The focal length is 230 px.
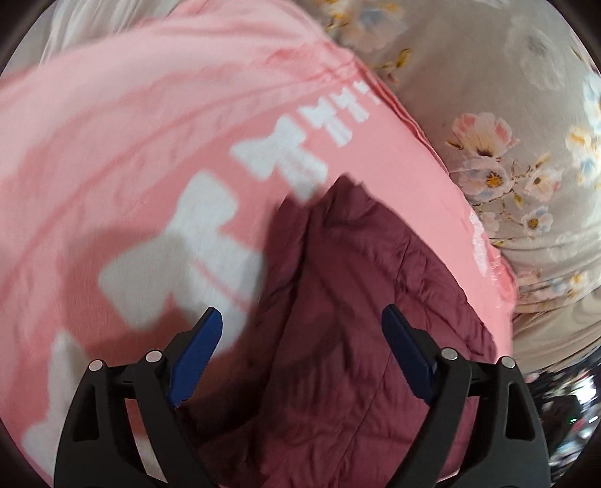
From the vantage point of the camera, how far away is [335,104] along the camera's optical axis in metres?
0.368

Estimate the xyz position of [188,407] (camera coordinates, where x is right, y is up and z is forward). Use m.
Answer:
(-0.063, -0.091, 0.094)

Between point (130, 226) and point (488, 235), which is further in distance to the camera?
point (488, 235)

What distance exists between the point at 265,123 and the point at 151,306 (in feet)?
0.699

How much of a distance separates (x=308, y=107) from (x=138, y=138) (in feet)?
0.823

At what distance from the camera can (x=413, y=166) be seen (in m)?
0.464

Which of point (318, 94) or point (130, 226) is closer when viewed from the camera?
point (130, 226)

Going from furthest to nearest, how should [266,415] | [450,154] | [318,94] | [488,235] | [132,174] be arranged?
1. [488,235]
2. [450,154]
3. [318,94]
4. [132,174]
5. [266,415]

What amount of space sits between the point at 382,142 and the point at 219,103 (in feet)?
1.113

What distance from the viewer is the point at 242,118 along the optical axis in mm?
213

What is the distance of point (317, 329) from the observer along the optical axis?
5.24 inches

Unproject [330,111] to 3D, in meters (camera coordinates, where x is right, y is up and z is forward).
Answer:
(0.051, 0.224, 0.342)

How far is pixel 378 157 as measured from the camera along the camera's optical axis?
1.230 ft

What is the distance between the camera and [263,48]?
0.956 ft

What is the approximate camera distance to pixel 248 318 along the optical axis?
0.139 meters

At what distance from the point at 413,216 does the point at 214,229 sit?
331 millimetres

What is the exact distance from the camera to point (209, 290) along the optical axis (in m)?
0.133
